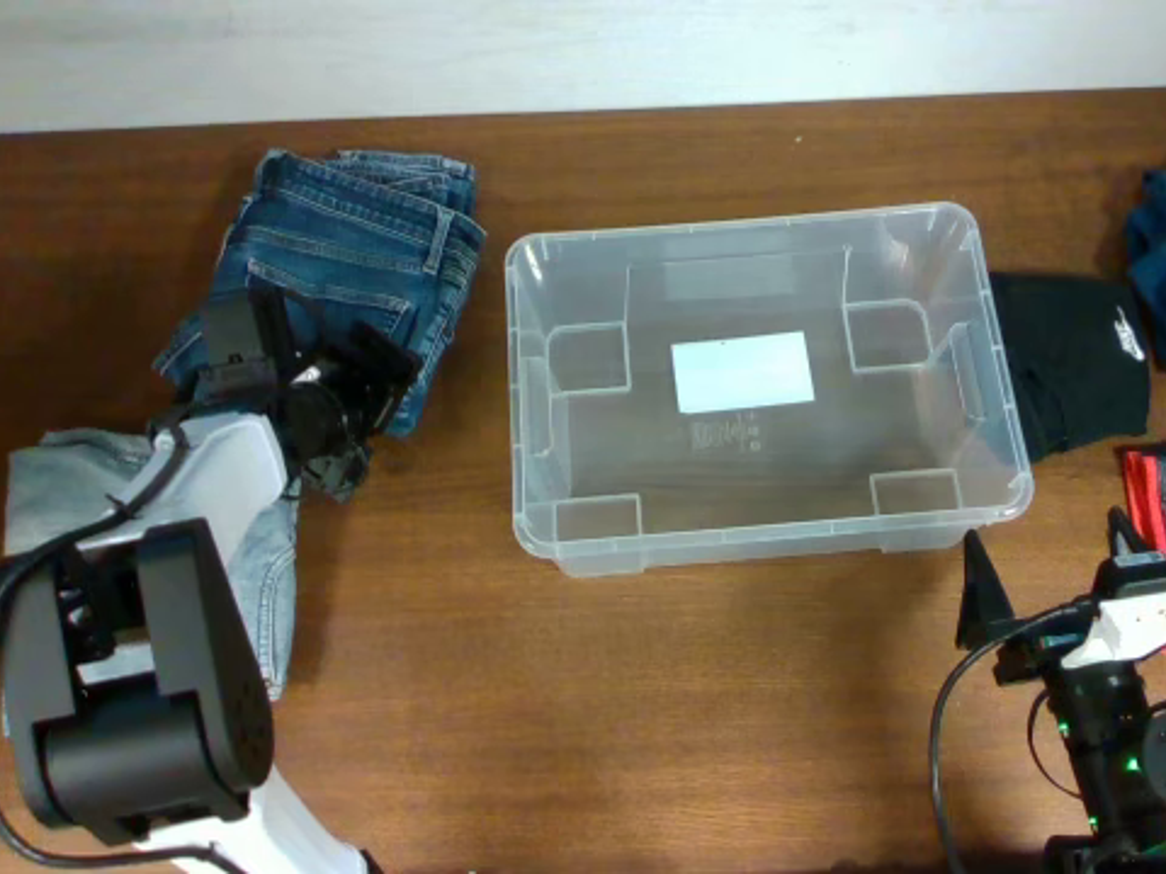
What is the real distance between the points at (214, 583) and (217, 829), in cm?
12.4
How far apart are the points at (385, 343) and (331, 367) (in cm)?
4.5
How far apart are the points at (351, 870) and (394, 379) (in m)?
0.363
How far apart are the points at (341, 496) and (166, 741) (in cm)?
43.7
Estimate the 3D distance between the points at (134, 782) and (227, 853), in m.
0.087
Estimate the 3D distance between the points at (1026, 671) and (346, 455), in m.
0.526
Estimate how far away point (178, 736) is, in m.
0.478
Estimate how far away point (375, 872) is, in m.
0.701
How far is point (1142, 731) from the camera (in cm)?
60.5
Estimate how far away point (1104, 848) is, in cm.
65.1
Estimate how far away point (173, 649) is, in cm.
48.2
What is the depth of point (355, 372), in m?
0.857
